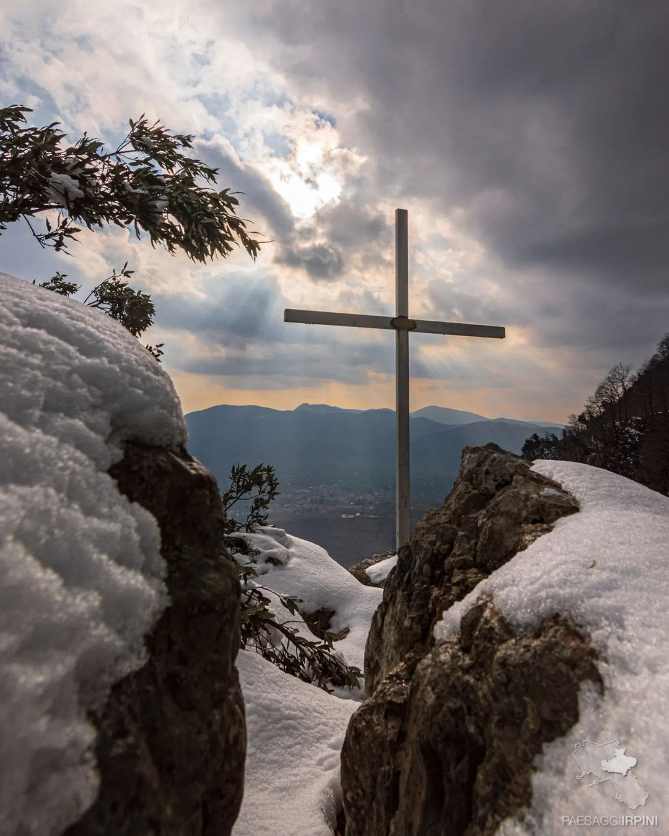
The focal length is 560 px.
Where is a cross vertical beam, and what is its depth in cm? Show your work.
Location: (401, 357)
Edge pixels: (396, 209), (406, 540)
Apparent span = √((406 − 396)² + (540 − 209)²) = 331 px
Physical span ≈ 290.9 cm
Depth = focal length × physical span / apparent span = 560 × 290.9 / 331 = 492.2 cm
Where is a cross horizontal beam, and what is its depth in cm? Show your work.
Location: (392, 322)
Edge pixels: (284, 314), (504, 332)
Apparent span = √((504 − 284)² + (332 − 314)²) = 221 px
Physical span ≈ 191.4 cm
Depth = focal length × physical span / apparent span = 560 × 191.4 / 221 = 485.0 cm
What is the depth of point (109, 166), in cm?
267.2
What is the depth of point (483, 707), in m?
1.639
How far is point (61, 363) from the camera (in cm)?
155.7
